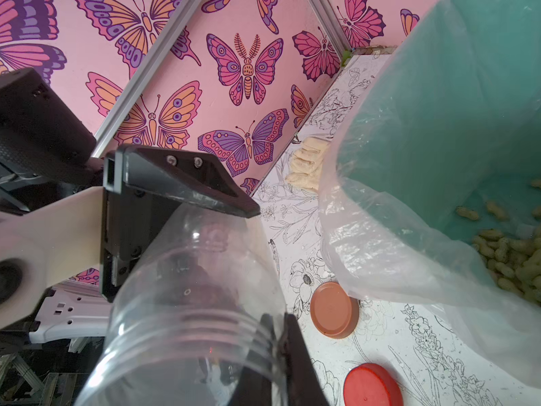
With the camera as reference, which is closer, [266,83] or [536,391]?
[536,391]

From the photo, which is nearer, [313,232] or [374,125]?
[374,125]

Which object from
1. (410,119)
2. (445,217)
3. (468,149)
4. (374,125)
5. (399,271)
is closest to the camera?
(399,271)

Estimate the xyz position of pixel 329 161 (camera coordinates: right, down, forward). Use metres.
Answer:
(0.049, -0.032, 0.186)

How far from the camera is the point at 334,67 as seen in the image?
2.426 feet

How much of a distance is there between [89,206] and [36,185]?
0.209 feet

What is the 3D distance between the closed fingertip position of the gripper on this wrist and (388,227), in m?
0.084

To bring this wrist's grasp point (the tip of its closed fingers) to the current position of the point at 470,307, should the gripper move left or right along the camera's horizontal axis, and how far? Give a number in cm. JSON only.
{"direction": "right", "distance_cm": 9.1}

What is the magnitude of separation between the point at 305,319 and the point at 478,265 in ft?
1.215

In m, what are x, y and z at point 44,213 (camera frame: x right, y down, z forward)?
(-0.114, 0.005, 0.119)

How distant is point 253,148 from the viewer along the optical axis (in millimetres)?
737

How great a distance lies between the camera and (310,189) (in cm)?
55.1

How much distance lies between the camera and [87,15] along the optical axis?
1.515ft

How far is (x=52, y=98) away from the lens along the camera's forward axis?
168mm

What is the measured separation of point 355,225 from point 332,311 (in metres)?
0.287

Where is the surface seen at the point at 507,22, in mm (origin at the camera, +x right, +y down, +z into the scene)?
(190, -134, 175)

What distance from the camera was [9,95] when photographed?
14.8 cm

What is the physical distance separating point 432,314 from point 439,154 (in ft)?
0.660

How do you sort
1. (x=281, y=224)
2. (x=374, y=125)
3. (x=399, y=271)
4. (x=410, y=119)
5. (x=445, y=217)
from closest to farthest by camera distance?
(x=399, y=271) → (x=374, y=125) → (x=410, y=119) → (x=445, y=217) → (x=281, y=224)

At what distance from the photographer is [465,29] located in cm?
18.7

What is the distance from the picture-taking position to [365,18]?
0.578 m

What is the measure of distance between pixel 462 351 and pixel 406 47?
12.80 inches

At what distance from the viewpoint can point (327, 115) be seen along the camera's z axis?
631 millimetres

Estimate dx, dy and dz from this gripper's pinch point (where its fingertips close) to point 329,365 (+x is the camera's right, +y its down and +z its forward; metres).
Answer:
(0.093, 0.195, 0.273)

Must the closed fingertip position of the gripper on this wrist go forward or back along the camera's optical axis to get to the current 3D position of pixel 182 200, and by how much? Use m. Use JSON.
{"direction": "forward", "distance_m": 0.035}

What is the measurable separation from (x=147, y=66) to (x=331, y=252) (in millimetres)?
572

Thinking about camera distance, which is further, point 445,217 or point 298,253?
point 298,253
